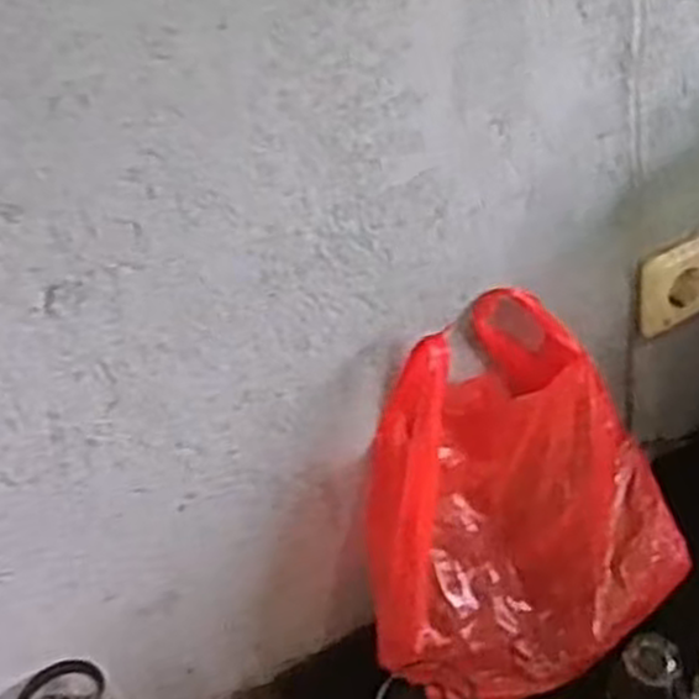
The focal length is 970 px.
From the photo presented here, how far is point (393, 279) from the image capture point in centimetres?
66.0

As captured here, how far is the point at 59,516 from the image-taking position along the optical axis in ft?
2.125

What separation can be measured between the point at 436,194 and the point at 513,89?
0.085 m

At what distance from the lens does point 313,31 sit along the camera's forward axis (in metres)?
0.523

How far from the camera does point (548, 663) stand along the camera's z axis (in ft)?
2.519

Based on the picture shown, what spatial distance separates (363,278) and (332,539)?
0.243 metres

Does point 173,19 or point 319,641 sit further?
point 319,641

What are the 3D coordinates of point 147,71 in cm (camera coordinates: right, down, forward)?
(-10.4, -14.4, 49.5)

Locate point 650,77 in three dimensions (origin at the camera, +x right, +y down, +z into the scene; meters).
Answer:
(0.214, -0.194, 0.665)

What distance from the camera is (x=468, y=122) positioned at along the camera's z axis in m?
0.608

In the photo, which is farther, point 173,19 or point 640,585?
point 640,585

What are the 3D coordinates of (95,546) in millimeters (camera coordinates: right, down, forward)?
(-166, 127, 677)

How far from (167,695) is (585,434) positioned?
374 millimetres

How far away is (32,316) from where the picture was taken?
0.551 m

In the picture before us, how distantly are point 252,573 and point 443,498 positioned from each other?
0.154 m

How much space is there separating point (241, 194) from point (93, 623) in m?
0.336

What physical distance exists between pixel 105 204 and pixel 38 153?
4.7 centimetres

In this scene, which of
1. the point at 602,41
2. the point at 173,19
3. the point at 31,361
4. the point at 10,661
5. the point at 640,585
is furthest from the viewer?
the point at 640,585

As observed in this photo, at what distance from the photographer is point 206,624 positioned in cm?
76.7

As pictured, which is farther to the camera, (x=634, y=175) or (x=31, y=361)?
(x=634, y=175)

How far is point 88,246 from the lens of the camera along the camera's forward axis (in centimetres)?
54.1

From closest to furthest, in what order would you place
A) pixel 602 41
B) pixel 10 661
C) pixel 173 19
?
1. pixel 173 19
2. pixel 602 41
3. pixel 10 661

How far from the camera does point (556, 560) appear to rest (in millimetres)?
773
